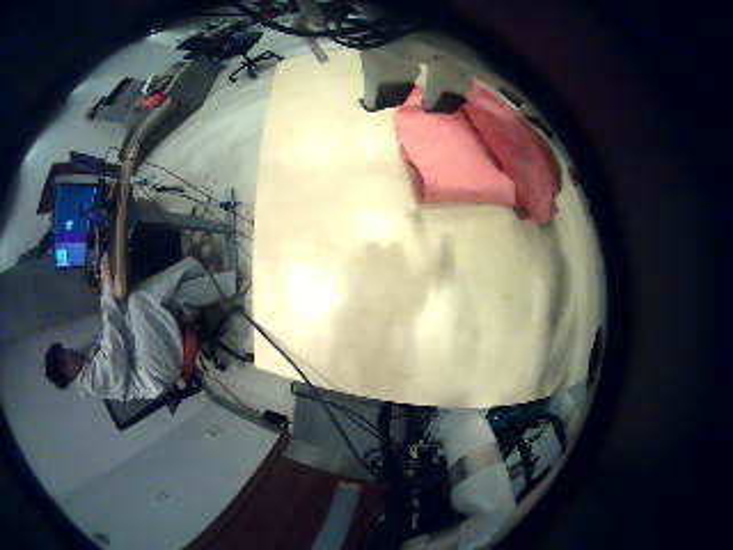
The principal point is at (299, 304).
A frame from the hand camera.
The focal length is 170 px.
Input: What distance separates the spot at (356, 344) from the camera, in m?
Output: 0.241 meters
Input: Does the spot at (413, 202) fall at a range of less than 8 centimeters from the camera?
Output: no
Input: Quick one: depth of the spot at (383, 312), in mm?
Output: 218 millimeters
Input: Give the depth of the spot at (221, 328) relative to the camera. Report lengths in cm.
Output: 124.9 centimeters
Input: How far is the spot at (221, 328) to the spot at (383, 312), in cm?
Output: 127.0 centimeters
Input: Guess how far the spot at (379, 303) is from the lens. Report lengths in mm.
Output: 218 millimeters
